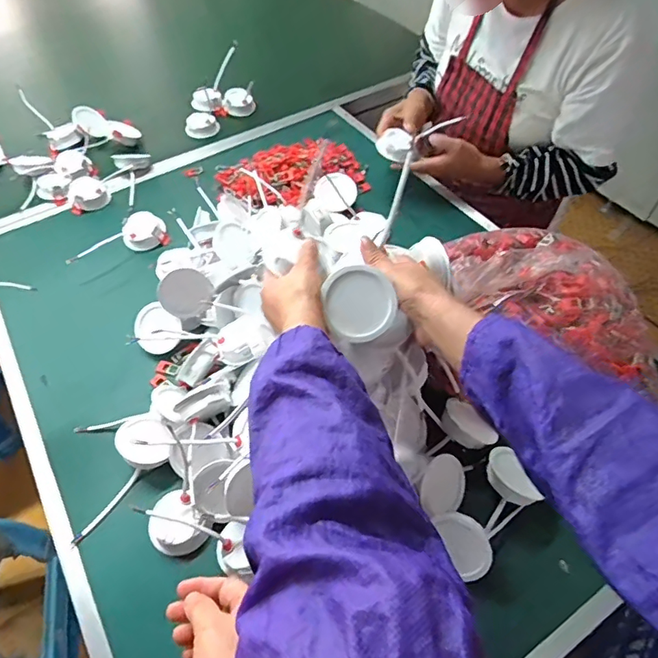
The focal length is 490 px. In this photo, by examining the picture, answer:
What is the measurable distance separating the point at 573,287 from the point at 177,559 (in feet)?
1.884

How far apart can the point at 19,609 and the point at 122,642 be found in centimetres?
89.6

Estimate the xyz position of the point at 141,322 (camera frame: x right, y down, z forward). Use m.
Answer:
(-0.268, -0.009, 0.695)

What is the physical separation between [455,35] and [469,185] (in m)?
0.272

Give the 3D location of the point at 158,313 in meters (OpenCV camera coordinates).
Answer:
(-0.242, -0.021, 0.692)

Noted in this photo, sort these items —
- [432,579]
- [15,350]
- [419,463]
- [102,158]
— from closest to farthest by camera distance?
[432,579]
[419,463]
[15,350]
[102,158]

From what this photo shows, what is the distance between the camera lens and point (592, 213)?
82.62 inches

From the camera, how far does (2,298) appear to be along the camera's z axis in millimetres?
773

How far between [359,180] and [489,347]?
0.659 meters

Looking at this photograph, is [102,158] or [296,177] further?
[102,158]

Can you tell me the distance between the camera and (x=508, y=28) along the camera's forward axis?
85.0 cm

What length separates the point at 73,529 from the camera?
0.560 meters

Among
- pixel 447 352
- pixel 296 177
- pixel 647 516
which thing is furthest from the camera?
pixel 296 177

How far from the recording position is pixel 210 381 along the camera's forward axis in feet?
1.979

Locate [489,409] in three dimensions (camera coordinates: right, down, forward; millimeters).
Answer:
(123, 62, 379)

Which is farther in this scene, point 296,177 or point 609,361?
point 296,177

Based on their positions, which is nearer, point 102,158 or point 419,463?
point 419,463

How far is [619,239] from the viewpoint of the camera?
208.7 cm

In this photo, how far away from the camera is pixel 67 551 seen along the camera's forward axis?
0.542 metres

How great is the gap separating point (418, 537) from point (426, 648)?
105 mm

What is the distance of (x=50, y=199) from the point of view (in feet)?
3.060

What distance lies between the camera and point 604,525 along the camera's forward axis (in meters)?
0.287

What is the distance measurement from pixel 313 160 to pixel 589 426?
0.762m
